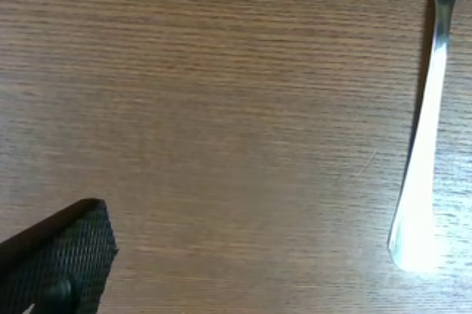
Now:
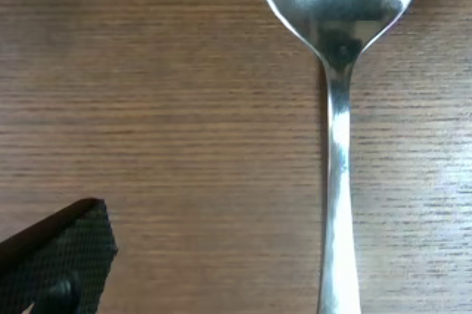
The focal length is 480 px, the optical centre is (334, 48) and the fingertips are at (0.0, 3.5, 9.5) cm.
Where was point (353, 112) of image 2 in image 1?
[450, 36]
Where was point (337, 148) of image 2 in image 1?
[436, 61]
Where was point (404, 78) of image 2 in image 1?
out of view
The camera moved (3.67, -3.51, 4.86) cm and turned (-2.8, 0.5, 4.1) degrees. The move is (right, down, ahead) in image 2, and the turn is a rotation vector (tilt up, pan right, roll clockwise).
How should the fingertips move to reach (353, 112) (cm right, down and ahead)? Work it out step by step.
Same point in image 1: (450, 36)
Lens distortion: small
Corrected for the turn = (450, 36) rotated by (2.8, -0.5, -4.1) degrees = (444, 4)
Disparity in y = 4 - 112 = -108 px
Pixels from centre = 4 - 48 = -44 px
Depth = (focal length * move down - pixels from centre * move ahead) / disparity = (480 * (-3.51) - (-44) * 4.86) / (-108) = (-1684.8 - (-213.84)) / (-108) = -1470.96 / (-108) = 13.6 cm
Right of the camera = (x - centre x) * depth / focal length = (353 - 334) * 13.6 / 480 = 0.5 cm
Down from the camera = (y - centre y) * depth / focal length = (112 - 48) * 13.6 / 480 = 1.8 cm
From the fingertips = (right, down, depth) - fingertips = (0.5, 1.8, 13.6) - (0.0, 3.5, 9.5) = (0.5, -1.7, 4.1) cm
Between the fingers? no
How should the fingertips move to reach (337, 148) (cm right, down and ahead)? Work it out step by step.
Same point in image 1: (436, 61)
Lens distortion: small
Corrected for the turn = (436, 61) rotated by (2.8, -0.5, -4.1) degrees = (431, 30)
Disparity in y = 30 - 148 = -118 px
Pixels from centre = 30 - 48 = -18 px
Depth = (focal length * move down - pixels from centre * move ahead) / disparity = (480 * (-3.51) - (-18) * 4.86) / (-118) = (-1684.8 - (-87.48)) / (-118) = -1597.32 / (-118) = 13.5 cm
Right of the camera = (x - centre x) * depth / focal length = (337 - 334) * 13.5 / 480 = 0.1 cm
Down from the camera = (y - centre y) * depth / focal length = (148 - 48) * 13.5 / 480 = 2.8 cm
From the fingertips = (right, down, depth) - fingertips = (0.1, 2.8, 13.5) - (0.0, 3.5, 9.5) = (0.1, -0.7, 4.0) cm
Between the fingers? no
